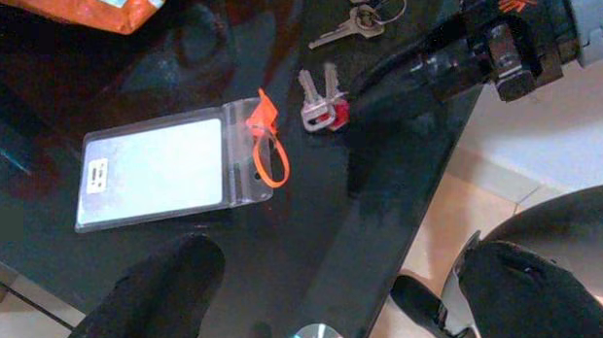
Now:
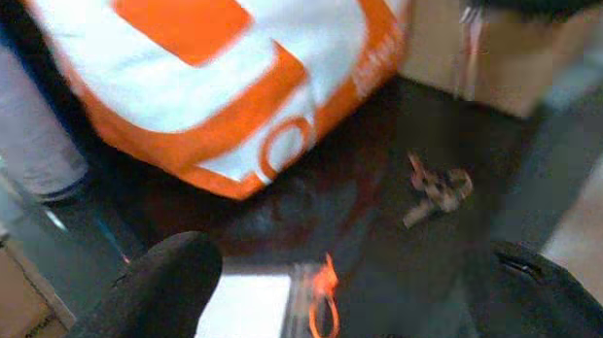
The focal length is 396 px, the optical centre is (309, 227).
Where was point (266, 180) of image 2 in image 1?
[158, 2]
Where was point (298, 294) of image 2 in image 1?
[233, 139]
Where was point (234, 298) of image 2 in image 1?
[155, 160]
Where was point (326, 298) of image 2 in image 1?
[268, 136]
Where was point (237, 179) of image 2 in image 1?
[117, 4]
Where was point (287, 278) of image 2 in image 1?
[217, 122]
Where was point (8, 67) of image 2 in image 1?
out of view
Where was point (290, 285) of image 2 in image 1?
[222, 129]
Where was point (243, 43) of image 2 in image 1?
out of view
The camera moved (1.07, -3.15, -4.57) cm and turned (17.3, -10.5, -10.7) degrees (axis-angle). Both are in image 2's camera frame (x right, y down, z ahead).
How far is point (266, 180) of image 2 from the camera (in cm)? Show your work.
Match in image 1: (158, 2)
Lens distortion: small
With the camera's turn undone = (158, 2) rotated by (-17.3, 10.5, 10.7) degrees = (276, 132)
Shift in y = 132 - 180 = -48 px
Pixels from centre = 132 - 227 = -95 px
Depth = (focal length * move down - pixels from centre * move ahead) / shift = (396 * (-3.15) - (-95) * (-4.57)) / (-48) = (-1247.4 - 434.15) / (-48) = -1681.55 / (-48) = 35.0 cm
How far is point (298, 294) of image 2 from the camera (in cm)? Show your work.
Match in image 1: (233, 139)
Lens distortion: small
With the camera's turn undone = (233, 139) rotated by (-17.3, 10.5, 10.7) degrees = (313, 255)
Shift in y = 255 - 294 = -39 px
Pixels from centre = 255 - 227 = 28 px
Depth = (focal length * move down - pixels from centre * move ahead) / shift = (396 * (-3.15) - 28 * (-4.57)) / (-39) = (-1247.4 - (-127.96)) / (-39) = -1119.44 / (-39) = 28.7 cm
